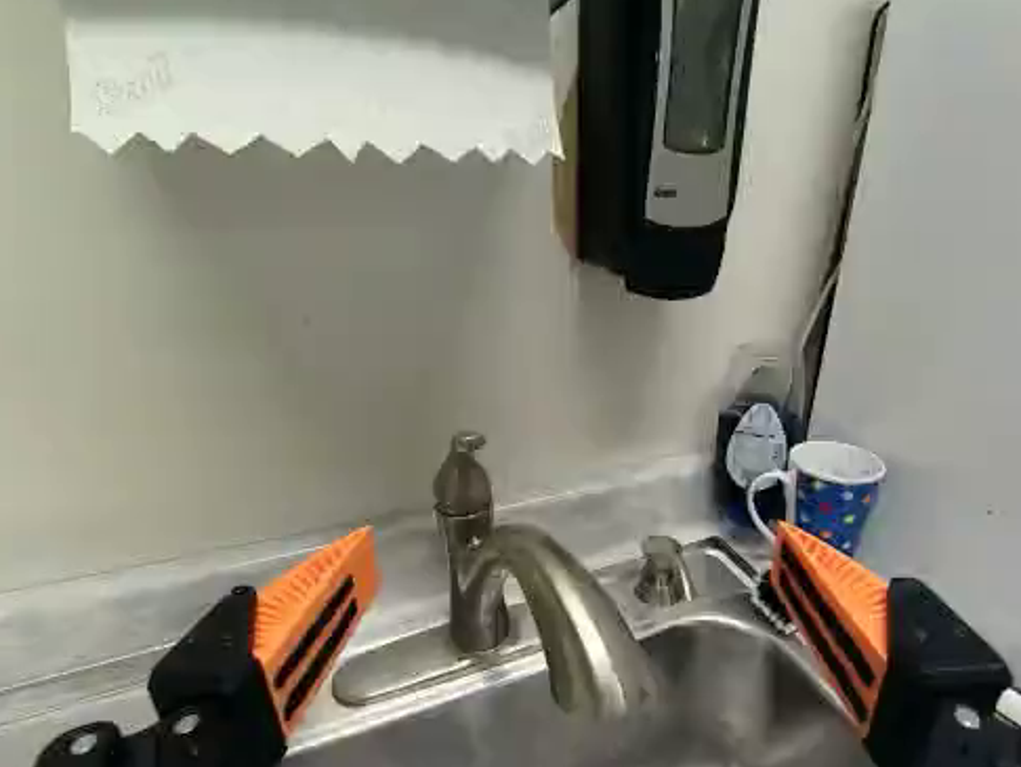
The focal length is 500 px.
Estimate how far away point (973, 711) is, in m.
0.105
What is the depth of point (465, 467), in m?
0.401
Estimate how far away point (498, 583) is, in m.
0.417
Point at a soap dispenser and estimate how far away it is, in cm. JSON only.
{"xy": [685, 89], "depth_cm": 36.8}
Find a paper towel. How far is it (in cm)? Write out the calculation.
Pixel: (307, 26)
Endpoints: (66, 30), (547, 30)
Apparent span = 547 − 66 = 481 px
Actual span ≈ 19.9 cm
Depth = focal length × actual span ÷ apparent span = 500 × 19.9 ÷ 481 = 20.7 cm
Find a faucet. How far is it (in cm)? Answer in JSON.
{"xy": [582, 625], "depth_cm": 25.7}
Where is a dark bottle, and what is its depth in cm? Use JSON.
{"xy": [748, 448], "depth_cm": 56.4}
